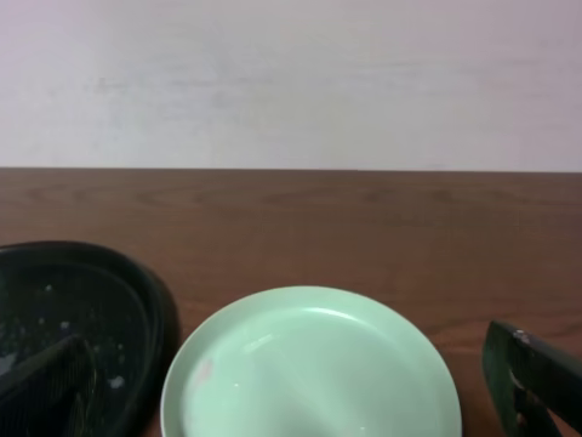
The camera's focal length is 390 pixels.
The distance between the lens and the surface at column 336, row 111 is 22.9 inches.
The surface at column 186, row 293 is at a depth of 15.2 inches.
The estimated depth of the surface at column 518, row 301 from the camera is 14.1 inches.
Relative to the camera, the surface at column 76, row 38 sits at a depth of 22.7 inches.
